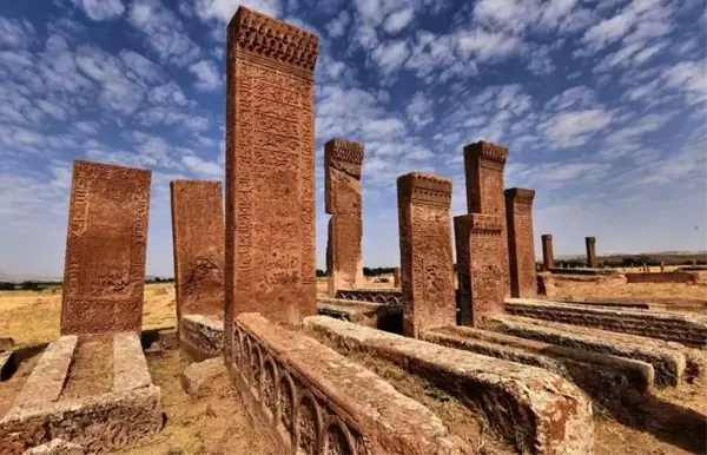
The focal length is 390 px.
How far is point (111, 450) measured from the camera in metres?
3.25

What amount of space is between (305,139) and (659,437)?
15.8 ft

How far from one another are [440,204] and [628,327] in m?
3.43

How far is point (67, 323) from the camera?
250 inches

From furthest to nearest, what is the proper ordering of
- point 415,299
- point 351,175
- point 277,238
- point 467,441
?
point 351,175
point 415,299
point 277,238
point 467,441

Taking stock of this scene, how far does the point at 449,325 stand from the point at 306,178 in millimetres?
3433

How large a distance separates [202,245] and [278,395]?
5701mm

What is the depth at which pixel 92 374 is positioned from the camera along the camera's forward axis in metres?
4.50

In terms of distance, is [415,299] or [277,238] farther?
[415,299]

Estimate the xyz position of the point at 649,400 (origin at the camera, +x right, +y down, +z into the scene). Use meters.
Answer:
(3.03, 1.76, 4.03)

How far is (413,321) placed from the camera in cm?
627

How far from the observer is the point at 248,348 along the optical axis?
4.01m

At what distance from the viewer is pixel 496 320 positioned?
22.1 ft

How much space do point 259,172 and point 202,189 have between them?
3793 mm

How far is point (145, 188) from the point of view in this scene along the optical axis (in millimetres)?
7266

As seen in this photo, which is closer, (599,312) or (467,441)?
(467,441)

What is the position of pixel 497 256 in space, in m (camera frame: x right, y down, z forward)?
(2.68, 0.54, 7.34)

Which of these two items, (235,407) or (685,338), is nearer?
(235,407)

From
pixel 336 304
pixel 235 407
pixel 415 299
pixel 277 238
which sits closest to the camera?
pixel 235 407

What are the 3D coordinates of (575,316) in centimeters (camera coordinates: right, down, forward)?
(380, 152, 676)

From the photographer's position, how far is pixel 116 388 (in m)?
3.65

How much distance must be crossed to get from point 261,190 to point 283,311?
1.52 m

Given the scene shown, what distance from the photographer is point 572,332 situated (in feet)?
17.9
